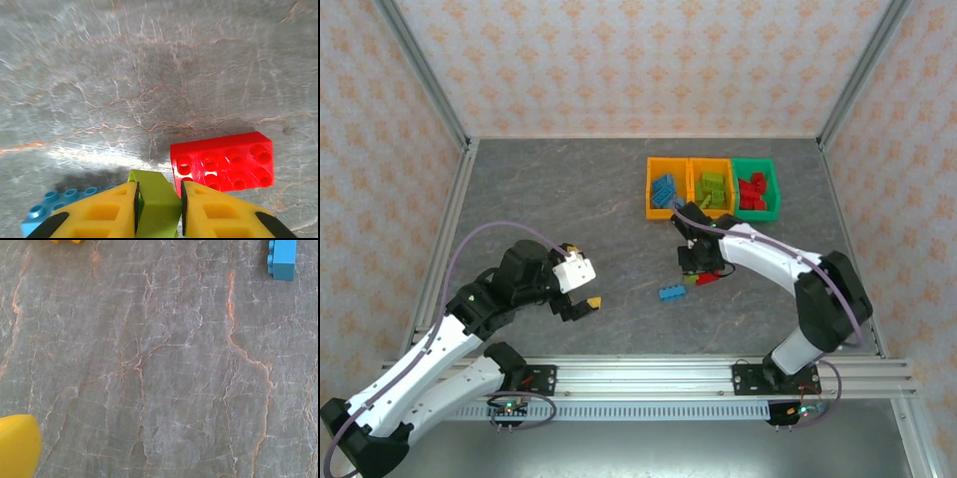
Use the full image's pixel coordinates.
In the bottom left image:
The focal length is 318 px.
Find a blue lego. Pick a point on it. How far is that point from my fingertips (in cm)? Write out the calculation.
Where the fingertips would meet: at (195, 430), depth ≈ 9.4 cm
Blue lego: at (283, 242), depth ≈ 28.9 cm
Forward = object depth − fingertip depth = 28.9 − 9.4 = 19.5 cm
Right of the fingertips ≈ 8.3 cm
Down from the fingertips ≈ -9.9 cm
Distance = √(forward² + right² + down²) = √(19.5² + 8.3² + (-9.9)²) = 23.4 cm
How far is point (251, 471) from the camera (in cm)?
24.9
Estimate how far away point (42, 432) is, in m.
0.306
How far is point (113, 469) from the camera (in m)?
0.276
